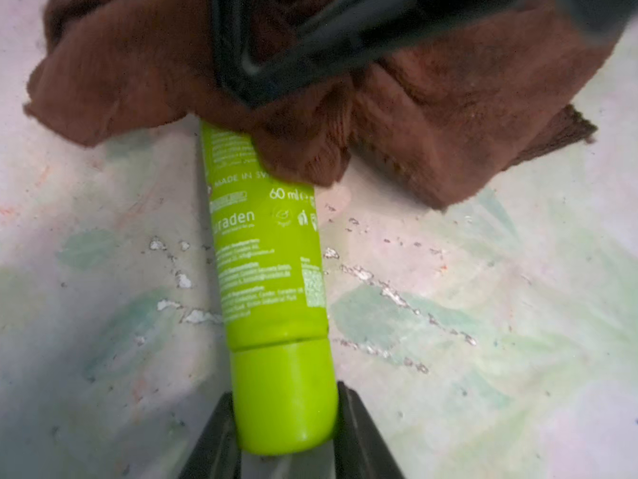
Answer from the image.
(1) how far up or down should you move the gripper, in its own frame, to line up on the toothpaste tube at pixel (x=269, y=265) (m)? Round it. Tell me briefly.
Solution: Move the gripper 0.04 m up.
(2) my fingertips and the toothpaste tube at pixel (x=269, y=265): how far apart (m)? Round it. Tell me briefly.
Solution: Around 0.04 m to the toothpaste tube at pixel (x=269, y=265).
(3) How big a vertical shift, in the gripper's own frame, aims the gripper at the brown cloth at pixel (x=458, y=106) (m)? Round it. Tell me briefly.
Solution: Move 0.07 m up.
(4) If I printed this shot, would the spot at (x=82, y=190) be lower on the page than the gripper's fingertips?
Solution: No.
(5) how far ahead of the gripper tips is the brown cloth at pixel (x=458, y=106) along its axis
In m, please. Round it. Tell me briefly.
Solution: About 0.05 m.
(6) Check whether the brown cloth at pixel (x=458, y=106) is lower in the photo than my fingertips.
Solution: No.
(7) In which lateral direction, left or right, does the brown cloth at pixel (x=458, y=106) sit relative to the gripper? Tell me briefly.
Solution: Looks like right.
